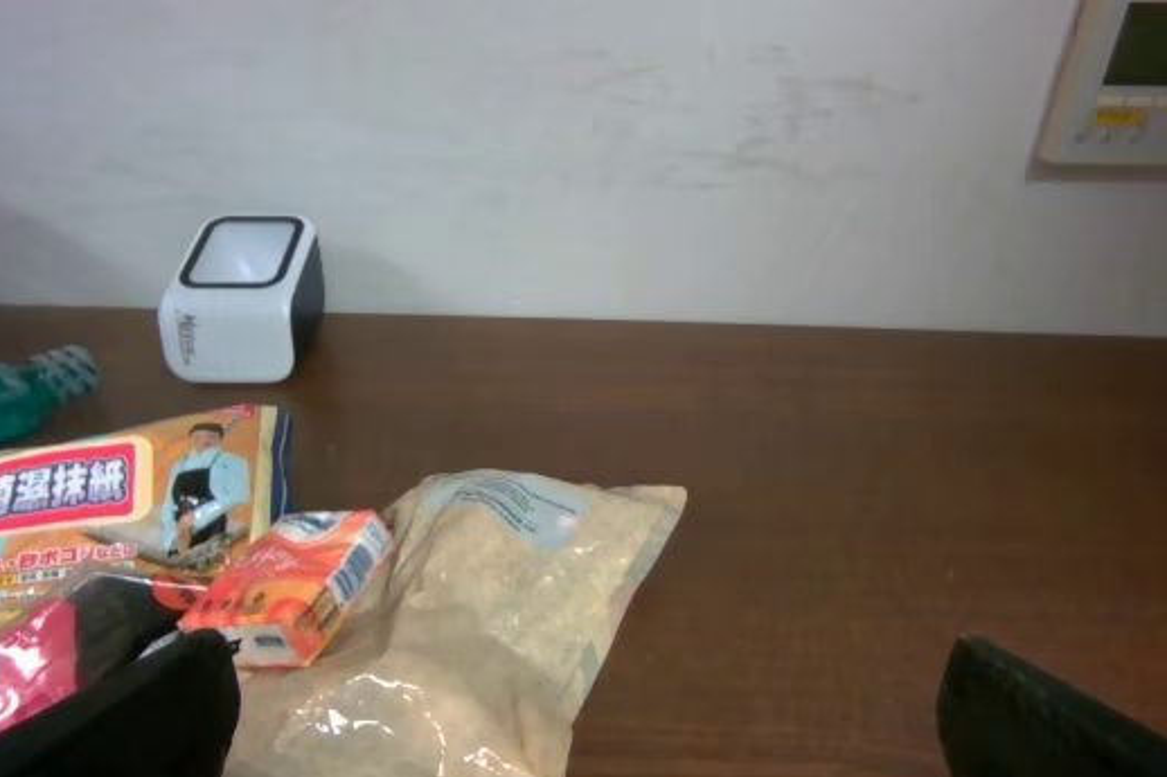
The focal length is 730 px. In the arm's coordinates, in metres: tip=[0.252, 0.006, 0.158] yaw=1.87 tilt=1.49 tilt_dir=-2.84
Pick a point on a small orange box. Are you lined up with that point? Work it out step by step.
Small orange box: pixel (280, 600)
Where the gripper would land if lowered vertically: below the picture
Offset right in the picture ≈ -0.115 m
Offset up in the picture ≈ 0.136 m
Picture right, in the arm's axes = (cos(yaw), sin(yaw)) = (cos(1.87), sin(1.87)) = (-0.295, 0.956)
Picture up, in the arm's axes = (-sin(yaw), cos(yaw)) = (-0.956, -0.295)
Move = offset right * picture right + offset up * picture up = -0.115 * (-0.295, 0.956) + 0.136 * (-0.956, -0.295) = (-0.096, -0.150) m
Goal = tip + move = (0.252, 0.006) + (-0.096, -0.150) = (0.156, -0.144) m
Length of the move = sqrt((-0.096)^2 + (-0.150)^2) = 0.178 m
Lined up (within 0.02 m)? 0.178 >= 0.02, so no
